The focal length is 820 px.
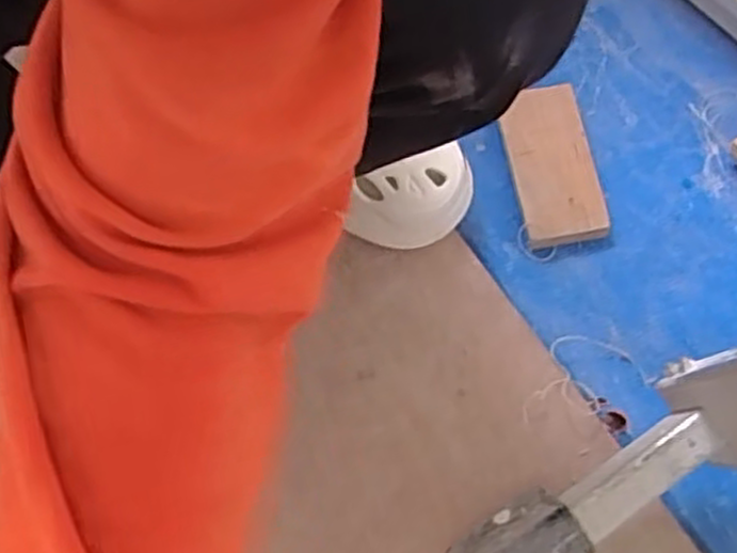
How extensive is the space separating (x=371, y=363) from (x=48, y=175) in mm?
340

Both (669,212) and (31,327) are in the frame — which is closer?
(31,327)

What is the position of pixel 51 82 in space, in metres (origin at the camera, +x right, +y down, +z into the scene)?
(-0.098, -0.062, 0.275)

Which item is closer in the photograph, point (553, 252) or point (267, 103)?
point (267, 103)

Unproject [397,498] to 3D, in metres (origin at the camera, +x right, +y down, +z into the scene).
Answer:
(0.022, 0.140, 0.537)

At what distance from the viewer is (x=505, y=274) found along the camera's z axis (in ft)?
2.040

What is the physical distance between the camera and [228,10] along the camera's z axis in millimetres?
229

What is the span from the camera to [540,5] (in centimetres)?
26.0

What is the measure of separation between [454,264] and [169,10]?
0.394m

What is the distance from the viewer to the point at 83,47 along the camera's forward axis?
0.251m

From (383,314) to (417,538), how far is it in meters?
0.155

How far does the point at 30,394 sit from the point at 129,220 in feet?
0.198

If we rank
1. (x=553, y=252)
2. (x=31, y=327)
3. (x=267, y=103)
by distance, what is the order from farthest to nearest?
(x=553, y=252) > (x=31, y=327) > (x=267, y=103)

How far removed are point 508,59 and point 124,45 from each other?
0.389 feet

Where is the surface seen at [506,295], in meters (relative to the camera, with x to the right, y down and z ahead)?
(0.103, 0.013, 0.593)

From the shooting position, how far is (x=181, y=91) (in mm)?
239

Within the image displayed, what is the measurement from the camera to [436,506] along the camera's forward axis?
1.747ft

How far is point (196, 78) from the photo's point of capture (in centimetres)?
23.8

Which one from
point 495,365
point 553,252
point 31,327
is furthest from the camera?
point 553,252

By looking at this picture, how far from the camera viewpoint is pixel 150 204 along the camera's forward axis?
0.864 feet

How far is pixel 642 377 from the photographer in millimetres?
585

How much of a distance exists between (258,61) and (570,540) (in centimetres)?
30.5
